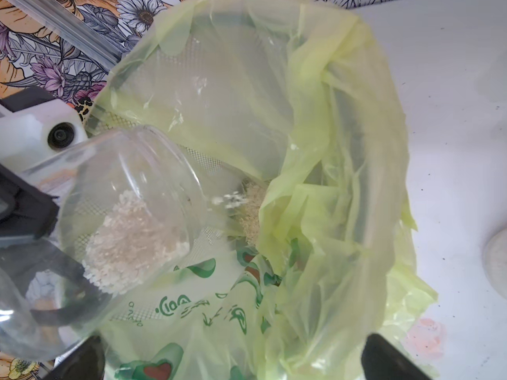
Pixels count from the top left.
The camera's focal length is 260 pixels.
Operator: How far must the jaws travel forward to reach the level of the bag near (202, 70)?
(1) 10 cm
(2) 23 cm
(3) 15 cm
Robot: 3
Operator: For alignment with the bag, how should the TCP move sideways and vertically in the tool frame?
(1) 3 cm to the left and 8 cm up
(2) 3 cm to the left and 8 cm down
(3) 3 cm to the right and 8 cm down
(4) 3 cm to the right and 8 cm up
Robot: 1
